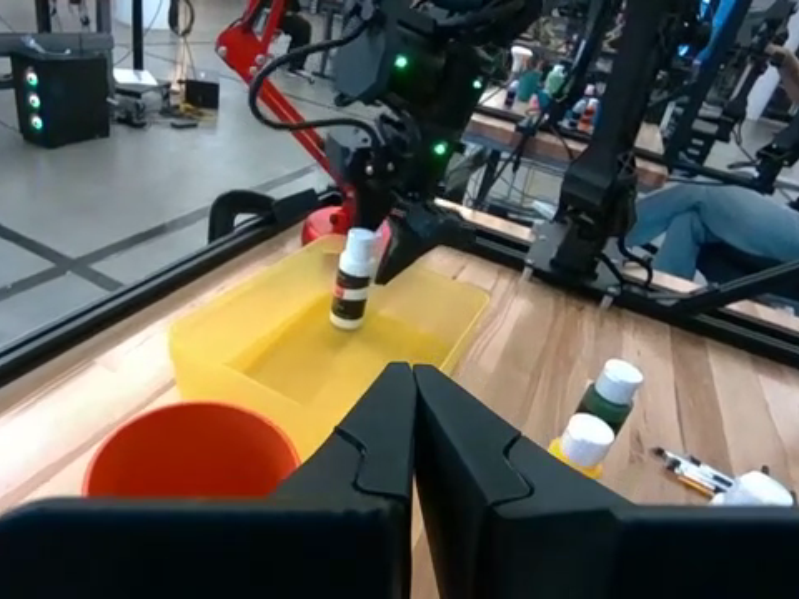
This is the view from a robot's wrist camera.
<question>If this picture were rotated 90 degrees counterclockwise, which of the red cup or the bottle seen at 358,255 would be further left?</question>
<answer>the bottle</answer>
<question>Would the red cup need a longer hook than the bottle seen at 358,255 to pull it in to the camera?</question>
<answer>no</answer>
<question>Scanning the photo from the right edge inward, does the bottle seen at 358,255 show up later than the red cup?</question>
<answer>no</answer>
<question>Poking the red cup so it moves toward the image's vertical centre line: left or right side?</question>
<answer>left</answer>
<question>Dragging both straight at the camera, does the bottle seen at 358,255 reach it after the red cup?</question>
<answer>yes</answer>
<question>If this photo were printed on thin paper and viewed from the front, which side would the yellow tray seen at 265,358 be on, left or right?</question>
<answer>left</answer>
